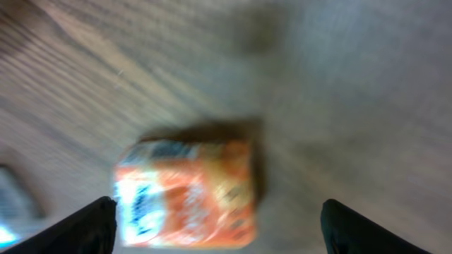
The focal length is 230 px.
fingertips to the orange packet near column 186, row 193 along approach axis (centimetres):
2
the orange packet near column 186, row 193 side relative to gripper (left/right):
left
